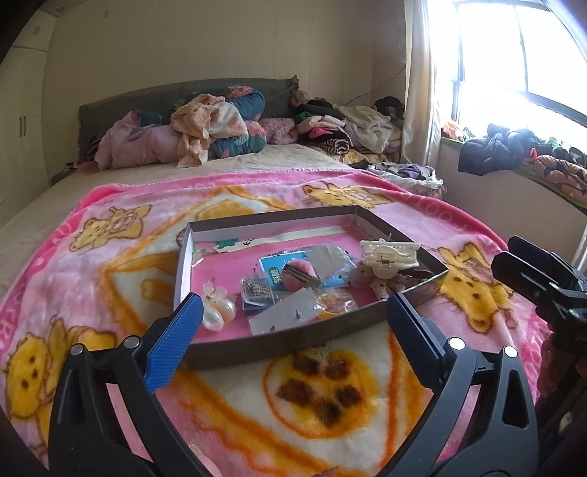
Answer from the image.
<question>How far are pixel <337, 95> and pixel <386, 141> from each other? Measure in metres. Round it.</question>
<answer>roughly 1.0m</answer>
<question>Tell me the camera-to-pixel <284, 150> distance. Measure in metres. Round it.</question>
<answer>roughly 1.3m</answer>
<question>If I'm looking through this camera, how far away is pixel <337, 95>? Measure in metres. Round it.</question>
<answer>roughly 2.1m</answer>
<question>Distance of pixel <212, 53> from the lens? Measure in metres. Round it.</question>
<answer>roughly 1.5m</answer>
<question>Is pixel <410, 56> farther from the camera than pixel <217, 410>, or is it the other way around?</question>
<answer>pixel <410, 56></answer>
